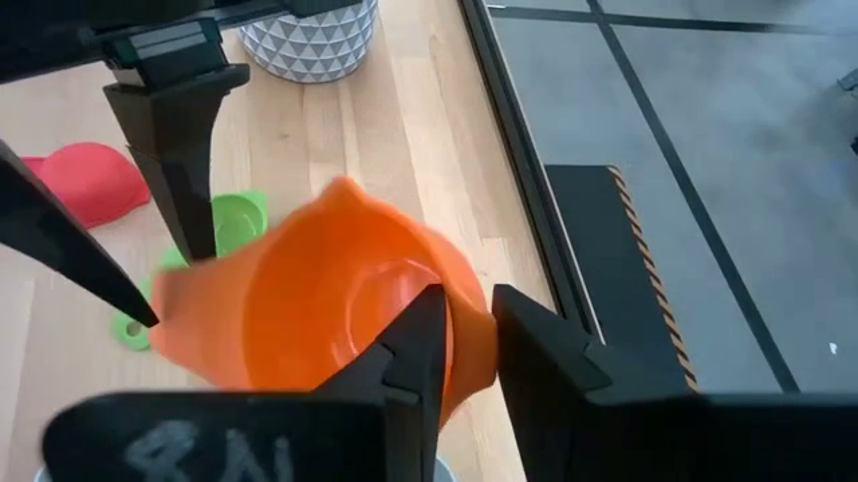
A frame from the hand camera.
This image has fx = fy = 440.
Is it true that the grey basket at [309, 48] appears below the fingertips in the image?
no
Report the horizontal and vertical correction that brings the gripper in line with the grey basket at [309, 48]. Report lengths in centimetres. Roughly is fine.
left 12, up 8
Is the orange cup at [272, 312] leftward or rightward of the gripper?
left
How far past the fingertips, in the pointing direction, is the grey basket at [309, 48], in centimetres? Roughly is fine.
31
